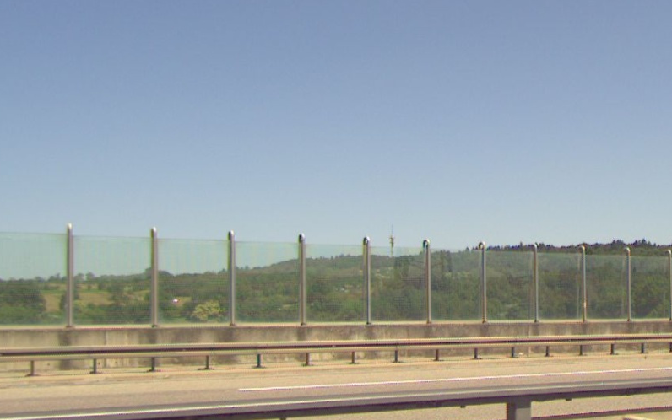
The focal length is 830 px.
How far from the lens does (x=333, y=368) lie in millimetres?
20978

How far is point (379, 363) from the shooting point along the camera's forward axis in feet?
72.5

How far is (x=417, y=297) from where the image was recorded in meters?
25.6

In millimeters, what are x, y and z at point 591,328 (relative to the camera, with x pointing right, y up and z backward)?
(8342, -3695, -26206)

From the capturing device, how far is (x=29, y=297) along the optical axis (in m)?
22.0

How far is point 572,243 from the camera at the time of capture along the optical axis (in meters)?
27.9

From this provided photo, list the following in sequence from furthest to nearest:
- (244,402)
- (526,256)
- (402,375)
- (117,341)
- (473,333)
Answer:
(526,256)
(473,333)
(117,341)
(402,375)
(244,402)

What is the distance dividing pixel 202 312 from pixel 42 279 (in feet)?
12.8

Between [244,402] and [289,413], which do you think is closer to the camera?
[289,413]

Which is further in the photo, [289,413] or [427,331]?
[427,331]

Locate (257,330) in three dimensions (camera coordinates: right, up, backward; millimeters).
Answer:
(-2121, -3209, -23618)

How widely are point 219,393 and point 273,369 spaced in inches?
239

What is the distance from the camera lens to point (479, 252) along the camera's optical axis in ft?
86.5

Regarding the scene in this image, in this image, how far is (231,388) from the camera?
15603 millimetres

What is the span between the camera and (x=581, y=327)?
26.0m

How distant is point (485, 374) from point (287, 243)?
866 centimetres

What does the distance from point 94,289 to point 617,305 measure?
17250 mm

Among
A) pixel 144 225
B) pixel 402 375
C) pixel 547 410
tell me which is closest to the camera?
pixel 547 410

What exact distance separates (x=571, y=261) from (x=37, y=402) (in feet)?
61.9

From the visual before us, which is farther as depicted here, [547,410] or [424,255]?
[424,255]

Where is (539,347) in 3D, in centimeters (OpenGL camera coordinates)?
(650, -421, -2587)

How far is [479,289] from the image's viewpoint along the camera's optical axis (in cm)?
2625

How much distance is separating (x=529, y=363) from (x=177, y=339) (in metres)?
8.93
